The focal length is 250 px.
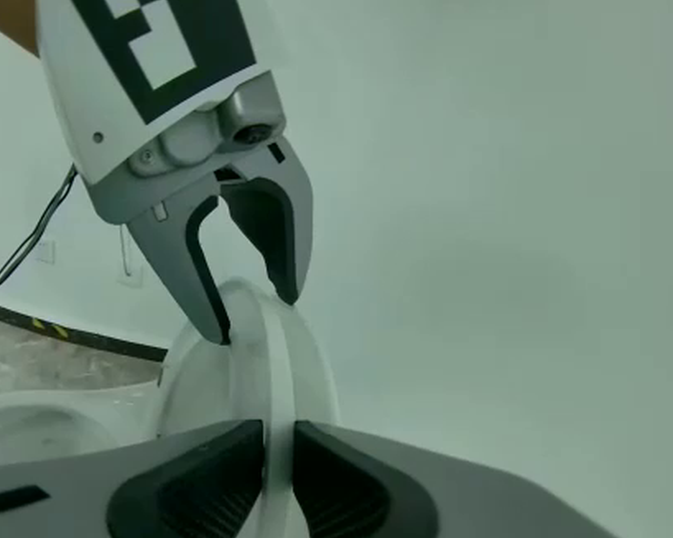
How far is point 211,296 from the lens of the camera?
13.1 cm

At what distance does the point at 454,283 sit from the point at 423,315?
76mm

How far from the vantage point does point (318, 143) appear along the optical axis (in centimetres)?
74.4

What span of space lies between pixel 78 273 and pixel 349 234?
3.122 feet

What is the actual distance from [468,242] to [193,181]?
0.41 m

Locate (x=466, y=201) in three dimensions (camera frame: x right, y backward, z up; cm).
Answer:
(23.0, -42.7, 12.0)

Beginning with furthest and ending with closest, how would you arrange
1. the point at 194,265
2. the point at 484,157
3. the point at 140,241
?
the point at 484,157
the point at 194,265
the point at 140,241

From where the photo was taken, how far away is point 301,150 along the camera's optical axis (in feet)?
2.42

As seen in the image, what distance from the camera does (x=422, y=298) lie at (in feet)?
1.47

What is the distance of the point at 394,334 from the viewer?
0.47m

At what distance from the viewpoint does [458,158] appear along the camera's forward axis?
0.46m

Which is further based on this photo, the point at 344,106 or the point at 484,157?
the point at 344,106

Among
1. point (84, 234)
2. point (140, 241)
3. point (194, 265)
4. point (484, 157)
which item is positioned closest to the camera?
point (140, 241)

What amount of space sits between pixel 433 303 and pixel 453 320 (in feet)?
0.16

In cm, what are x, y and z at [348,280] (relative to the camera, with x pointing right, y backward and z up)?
(3.1, -65.9, -3.0)

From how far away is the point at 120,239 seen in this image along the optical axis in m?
0.62

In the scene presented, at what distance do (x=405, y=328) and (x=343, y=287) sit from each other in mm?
247

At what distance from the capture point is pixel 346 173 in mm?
819

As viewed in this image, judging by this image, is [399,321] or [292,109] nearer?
[399,321]

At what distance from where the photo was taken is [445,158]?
1.620ft

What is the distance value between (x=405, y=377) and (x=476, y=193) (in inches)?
13.35

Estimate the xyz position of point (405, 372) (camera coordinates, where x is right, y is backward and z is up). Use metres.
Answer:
(0.127, -0.419, -0.179)

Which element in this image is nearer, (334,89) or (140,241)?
(140,241)
